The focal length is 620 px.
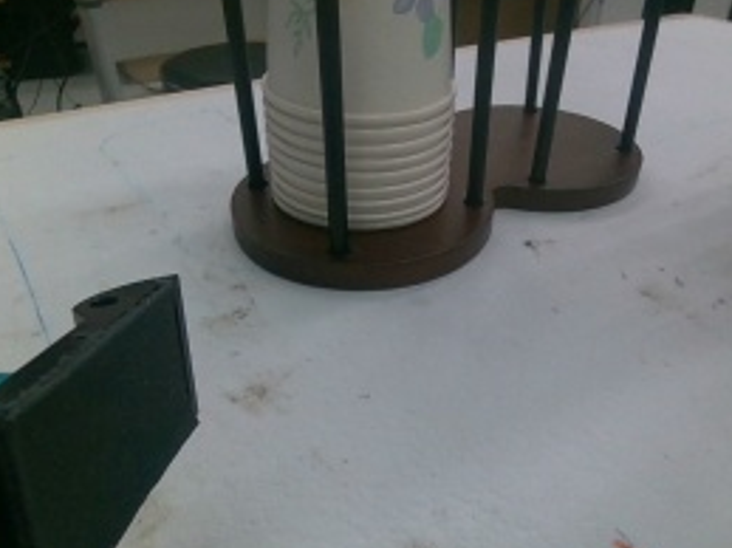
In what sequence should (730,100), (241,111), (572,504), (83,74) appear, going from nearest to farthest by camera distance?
(572,504) → (241,111) → (730,100) → (83,74)

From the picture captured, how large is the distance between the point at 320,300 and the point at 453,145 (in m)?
0.13

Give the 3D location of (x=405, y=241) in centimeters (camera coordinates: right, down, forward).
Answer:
(1.5, -1.2, 22.9)

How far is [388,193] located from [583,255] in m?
0.08

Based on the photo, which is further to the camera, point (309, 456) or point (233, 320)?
point (233, 320)

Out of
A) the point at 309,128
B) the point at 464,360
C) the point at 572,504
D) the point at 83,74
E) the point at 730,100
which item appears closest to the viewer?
the point at 572,504

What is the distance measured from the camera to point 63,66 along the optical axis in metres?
2.39

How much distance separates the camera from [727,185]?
11.37 inches

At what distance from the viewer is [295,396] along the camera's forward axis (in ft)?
0.58

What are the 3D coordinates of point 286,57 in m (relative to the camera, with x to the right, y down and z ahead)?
(-0.026, -0.073, 0.214)

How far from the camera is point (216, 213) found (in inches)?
10.68

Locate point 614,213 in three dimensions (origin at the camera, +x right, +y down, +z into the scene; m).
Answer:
(0.112, -0.027, 0.266)

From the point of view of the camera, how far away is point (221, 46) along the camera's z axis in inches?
51.59

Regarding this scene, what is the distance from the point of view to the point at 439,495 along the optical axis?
14.8 centimetres

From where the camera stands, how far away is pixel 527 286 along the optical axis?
0.22m

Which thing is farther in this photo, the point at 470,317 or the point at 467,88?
the point at 467,88

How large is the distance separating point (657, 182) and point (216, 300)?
0.22 m

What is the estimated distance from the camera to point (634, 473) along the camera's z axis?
151 millimetres

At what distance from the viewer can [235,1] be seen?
0.729 feet

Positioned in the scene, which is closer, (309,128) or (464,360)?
(464,360)

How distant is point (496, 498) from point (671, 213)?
180 millimetres

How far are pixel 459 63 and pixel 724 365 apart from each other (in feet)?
1.13

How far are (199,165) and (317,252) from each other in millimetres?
120
